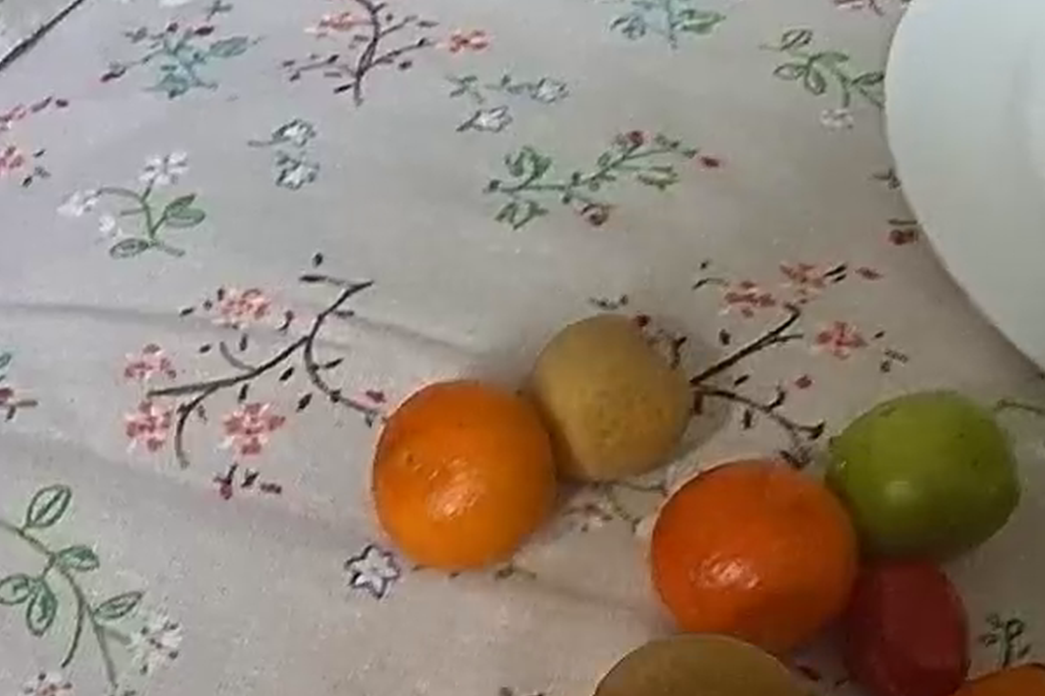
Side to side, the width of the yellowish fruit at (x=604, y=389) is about 2.4 cm.
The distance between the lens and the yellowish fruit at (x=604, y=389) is 22.2 cm.
